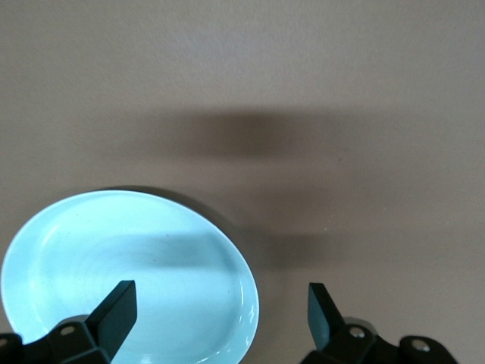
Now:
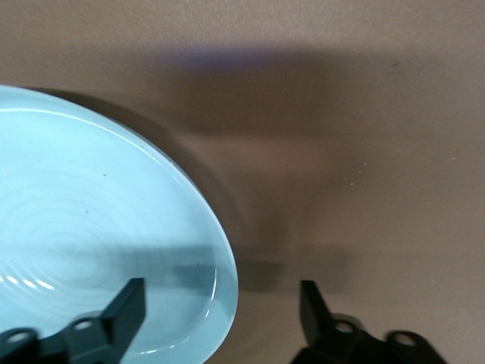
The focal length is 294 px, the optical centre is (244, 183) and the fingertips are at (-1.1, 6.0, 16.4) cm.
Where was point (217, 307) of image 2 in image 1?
[247, 313]
